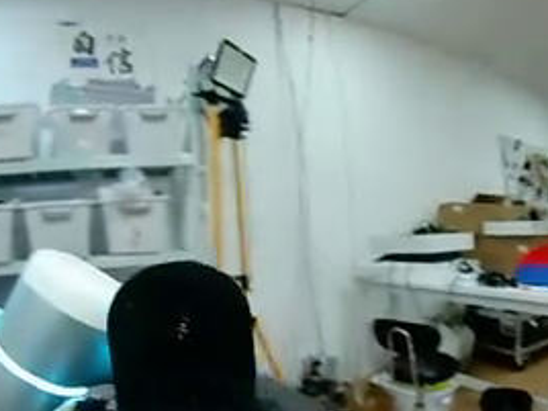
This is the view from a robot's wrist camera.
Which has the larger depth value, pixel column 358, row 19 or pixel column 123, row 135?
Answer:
Out of pixel column 358, row 19 and pixel column 123, row 135, the one further from the camera is pixel column 358, row 19.
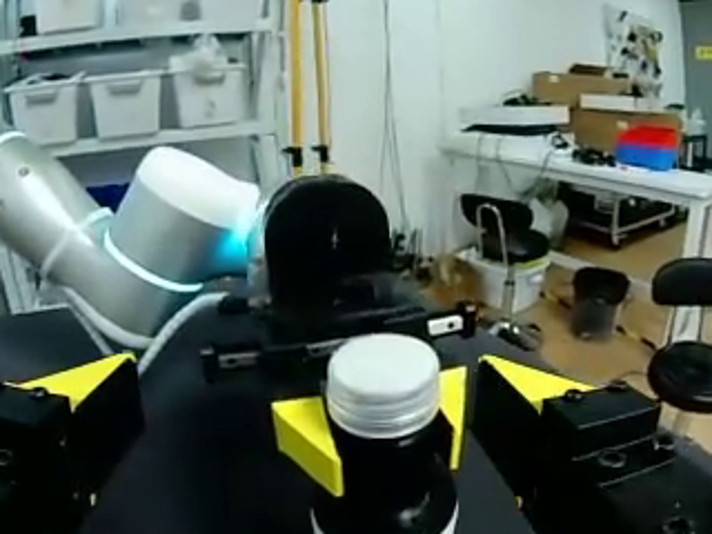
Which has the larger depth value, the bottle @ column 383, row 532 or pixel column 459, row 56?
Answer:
Out of the bottle @ column 383, row 532 and pixel column 459, row 56, the one further from the camera is pixel column 459, row 56.
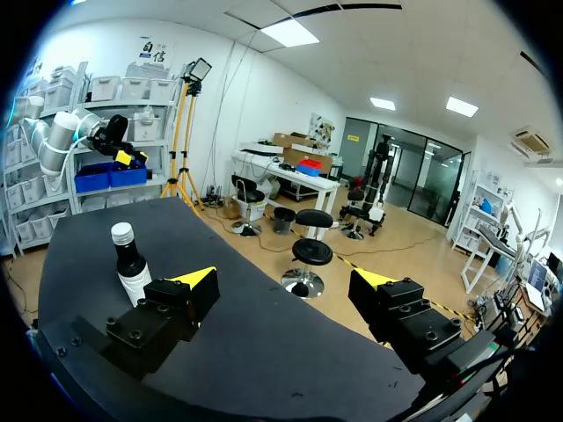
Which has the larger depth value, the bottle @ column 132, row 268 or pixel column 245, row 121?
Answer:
Out of the bottle @ column 132, row 268 and pixel column 245, row 121, the one further from the camera is pixel column 245, row 121.
